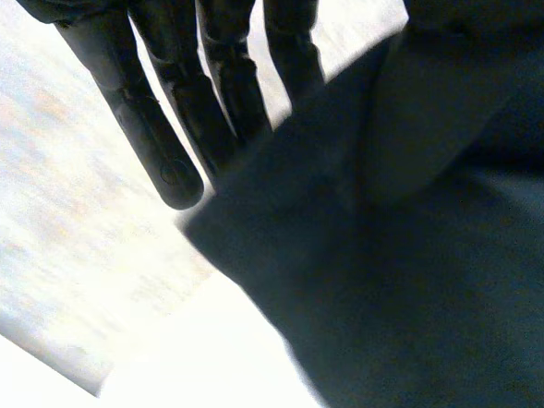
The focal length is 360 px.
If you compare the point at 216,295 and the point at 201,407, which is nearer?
the point at 201,407

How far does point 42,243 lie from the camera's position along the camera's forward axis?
595 millimetres

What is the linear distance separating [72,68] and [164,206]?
10.23 inches

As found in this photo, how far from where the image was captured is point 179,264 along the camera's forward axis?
2.219 ft

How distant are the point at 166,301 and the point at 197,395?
8.05 inches

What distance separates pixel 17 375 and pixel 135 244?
255 millimetres

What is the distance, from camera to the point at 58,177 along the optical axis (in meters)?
0.585

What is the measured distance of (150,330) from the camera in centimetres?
68.0

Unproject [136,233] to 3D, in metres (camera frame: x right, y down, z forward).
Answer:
(-0.238, 0.051, 0.641)

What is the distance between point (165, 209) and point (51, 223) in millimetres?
181

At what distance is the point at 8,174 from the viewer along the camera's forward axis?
1.841 feet

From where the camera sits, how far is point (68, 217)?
23.65 inches

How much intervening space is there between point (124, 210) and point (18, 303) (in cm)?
22.5

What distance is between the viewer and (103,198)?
61.3 centimetres

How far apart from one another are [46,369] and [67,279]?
15.6 cm

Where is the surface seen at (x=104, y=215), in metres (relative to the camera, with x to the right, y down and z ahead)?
(-0.284, 0.020, 0.619)

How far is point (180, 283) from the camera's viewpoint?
0.684m

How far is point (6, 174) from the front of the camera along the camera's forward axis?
0.560m

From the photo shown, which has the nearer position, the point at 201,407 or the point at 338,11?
the point at 201,407

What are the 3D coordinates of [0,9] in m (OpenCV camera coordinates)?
(-0.387, -0.277, 0.519)
